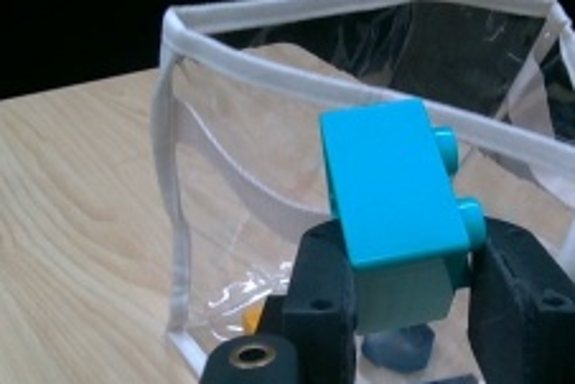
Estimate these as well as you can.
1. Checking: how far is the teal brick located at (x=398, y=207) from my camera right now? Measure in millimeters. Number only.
93
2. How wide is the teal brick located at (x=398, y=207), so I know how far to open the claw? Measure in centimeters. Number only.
2.0
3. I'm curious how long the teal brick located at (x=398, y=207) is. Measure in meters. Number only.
0.044
